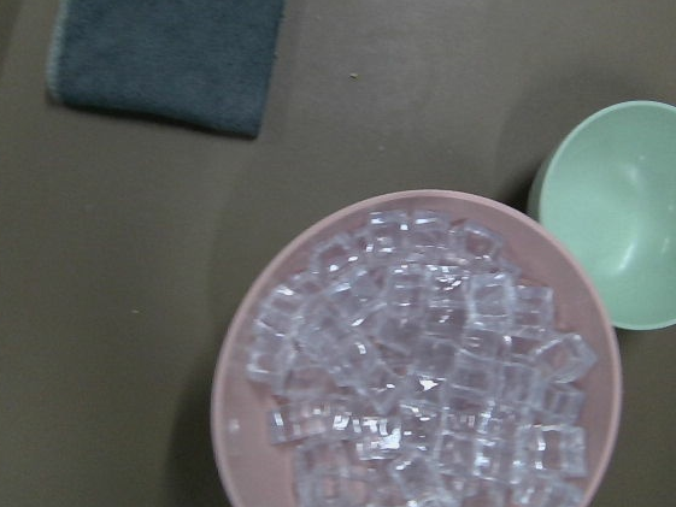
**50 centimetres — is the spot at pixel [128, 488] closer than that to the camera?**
Yep

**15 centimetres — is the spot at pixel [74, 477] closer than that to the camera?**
Nope

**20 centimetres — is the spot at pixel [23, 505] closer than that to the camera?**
Nope

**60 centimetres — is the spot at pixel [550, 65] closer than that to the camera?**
Yep

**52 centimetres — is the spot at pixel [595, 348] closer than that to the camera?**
Yep

